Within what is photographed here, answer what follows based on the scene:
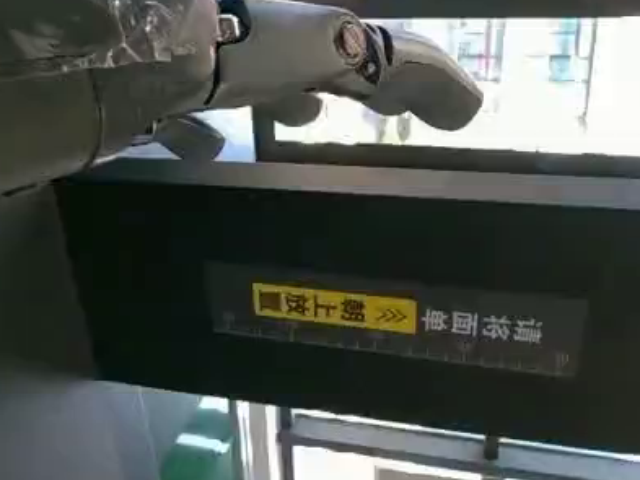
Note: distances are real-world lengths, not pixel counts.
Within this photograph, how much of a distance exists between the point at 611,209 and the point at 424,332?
11.7 centimetres

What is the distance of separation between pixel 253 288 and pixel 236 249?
2.5 centimetres

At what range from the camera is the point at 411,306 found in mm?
382

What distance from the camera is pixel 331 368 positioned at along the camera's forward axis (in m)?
0.41

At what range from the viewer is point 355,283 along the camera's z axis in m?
0.39

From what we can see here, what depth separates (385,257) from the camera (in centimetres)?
37.5

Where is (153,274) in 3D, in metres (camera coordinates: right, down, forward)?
(-0.100, 0.021, 0.419)

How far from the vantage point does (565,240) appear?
1.126 feet

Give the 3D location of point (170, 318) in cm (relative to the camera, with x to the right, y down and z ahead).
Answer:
(-9.3, 4.8, 42.9)

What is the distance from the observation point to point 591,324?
356 mm

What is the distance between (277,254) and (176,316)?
0.08 m

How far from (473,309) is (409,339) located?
40 millimetres

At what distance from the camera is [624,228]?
0.33 metres

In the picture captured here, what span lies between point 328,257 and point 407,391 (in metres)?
0.09

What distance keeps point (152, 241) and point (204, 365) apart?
8.7 centimetres

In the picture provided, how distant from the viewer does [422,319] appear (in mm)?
383

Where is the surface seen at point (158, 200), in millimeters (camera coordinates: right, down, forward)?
(-92, -22, 397)

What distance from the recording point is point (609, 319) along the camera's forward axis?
353mm
